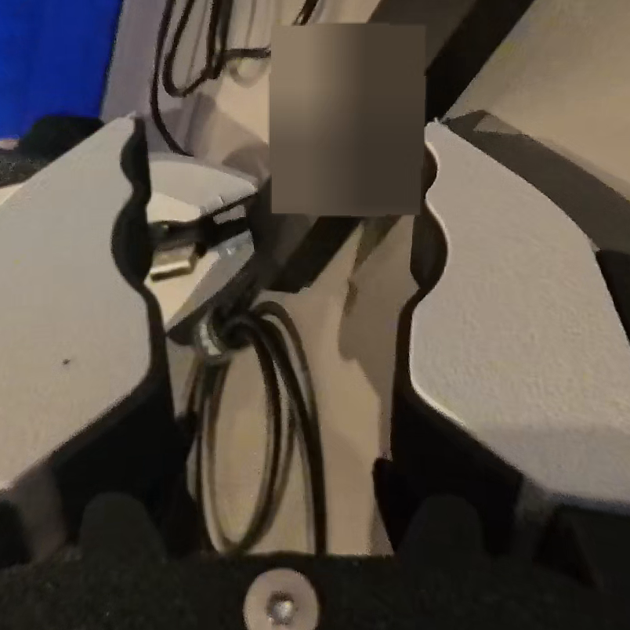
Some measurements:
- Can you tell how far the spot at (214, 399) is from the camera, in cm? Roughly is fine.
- 23 cm
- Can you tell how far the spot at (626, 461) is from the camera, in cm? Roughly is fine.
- 7 cm
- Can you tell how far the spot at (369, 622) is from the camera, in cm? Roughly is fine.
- 5 cm
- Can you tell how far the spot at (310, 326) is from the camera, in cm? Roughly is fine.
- 18 cm
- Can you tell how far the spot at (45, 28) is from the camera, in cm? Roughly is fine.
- 33 cm
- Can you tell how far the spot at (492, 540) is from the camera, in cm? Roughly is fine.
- 7 cm
